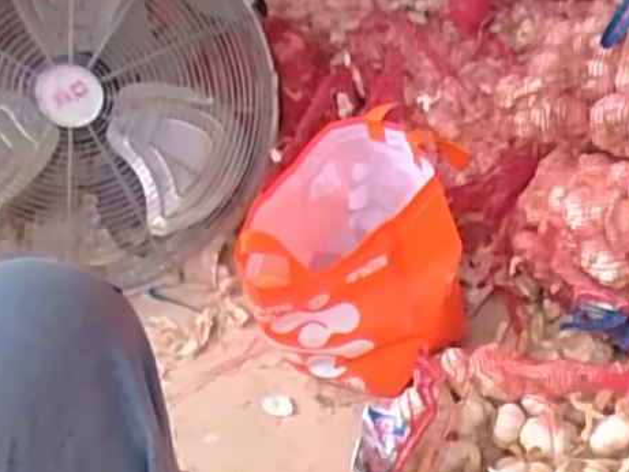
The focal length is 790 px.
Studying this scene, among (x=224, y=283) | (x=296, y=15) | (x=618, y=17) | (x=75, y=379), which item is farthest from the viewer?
(x=296, y=15)

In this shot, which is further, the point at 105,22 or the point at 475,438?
the point at 105,22

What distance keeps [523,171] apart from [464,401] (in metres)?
0.388

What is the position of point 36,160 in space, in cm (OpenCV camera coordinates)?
(-36.8, -10.1, 107.8)

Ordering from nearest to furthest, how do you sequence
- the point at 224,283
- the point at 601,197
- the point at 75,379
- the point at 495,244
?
the point at 75,379
the point at 601,197
the point at 495,244
the point at 224,283

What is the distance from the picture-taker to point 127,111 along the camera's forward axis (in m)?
1.085

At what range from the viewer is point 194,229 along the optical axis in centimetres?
116.7

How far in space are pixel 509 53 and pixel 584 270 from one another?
16.56 inches

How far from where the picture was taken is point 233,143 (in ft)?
3.701

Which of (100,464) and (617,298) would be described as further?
(617,298)

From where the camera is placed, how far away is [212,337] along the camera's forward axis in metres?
1.047

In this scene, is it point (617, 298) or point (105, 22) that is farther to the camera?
point (105, 22)

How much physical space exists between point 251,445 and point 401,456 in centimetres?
24.2

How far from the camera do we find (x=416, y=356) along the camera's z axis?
2.825 feet

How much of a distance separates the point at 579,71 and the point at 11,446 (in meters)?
0.638

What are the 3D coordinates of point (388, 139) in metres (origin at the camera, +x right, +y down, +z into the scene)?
(0.085, -0.110, 0.900)

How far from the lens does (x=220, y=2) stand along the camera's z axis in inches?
47.20

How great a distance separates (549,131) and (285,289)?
32.5cm

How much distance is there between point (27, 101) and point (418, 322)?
0.585 meters

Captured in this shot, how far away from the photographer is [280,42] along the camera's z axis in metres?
1.171

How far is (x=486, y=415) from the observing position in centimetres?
76.8

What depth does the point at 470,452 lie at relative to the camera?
2.430 feet

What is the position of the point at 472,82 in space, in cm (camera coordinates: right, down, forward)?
(21.7, -21.0, 106.8)
